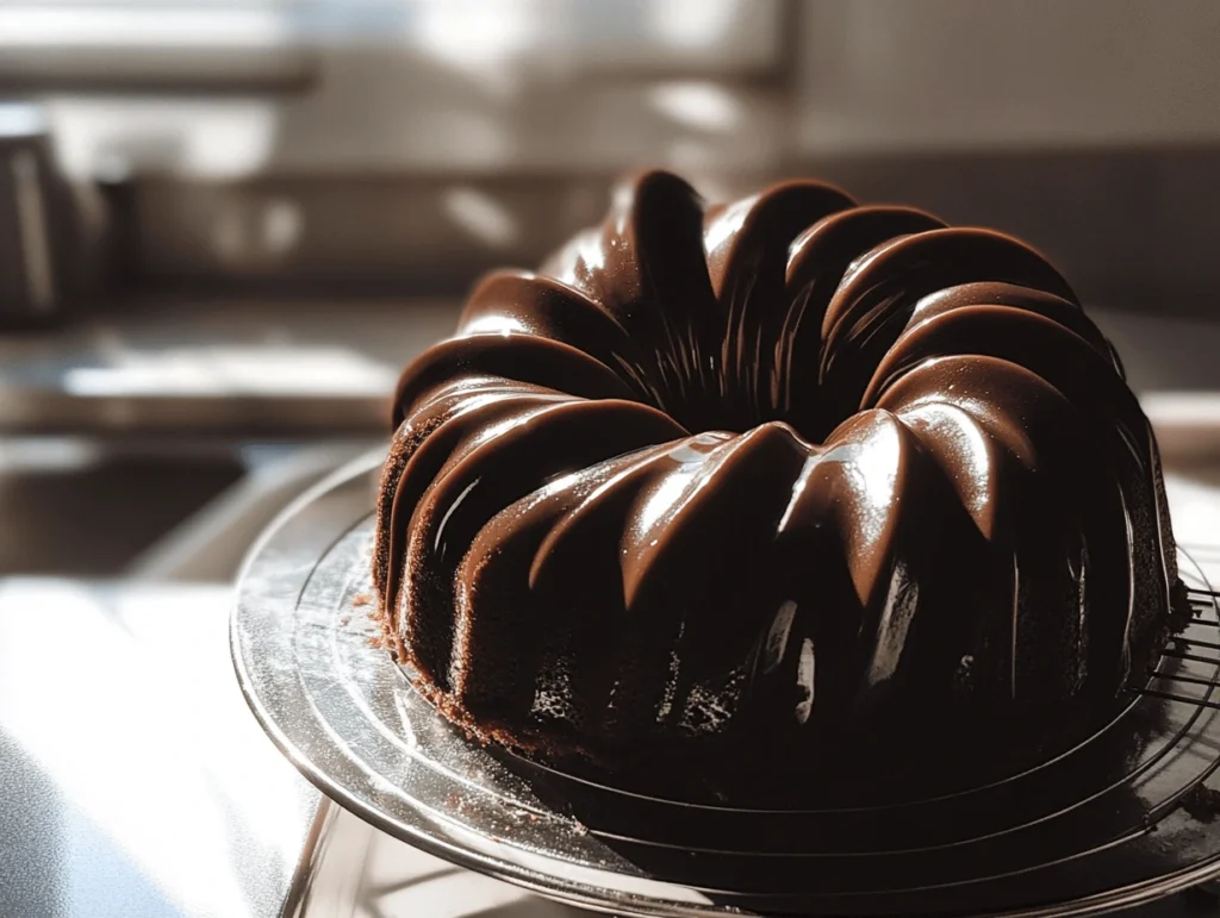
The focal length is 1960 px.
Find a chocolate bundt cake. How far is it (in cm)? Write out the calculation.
Pixel: (770, 489)
Edges: (379, 501), (1161, 476)
Apparent size = √((1161 − 379)² + (501 − 476)²) = 782 px
Real size ≈ 24.5 cm
Distance = focal length × real size ÷ apparent size = 1960 × 24.5 ÷ 782 = 61.4 cm
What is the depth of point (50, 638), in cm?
80.2
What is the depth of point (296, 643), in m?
0.642
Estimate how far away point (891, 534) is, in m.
0.580
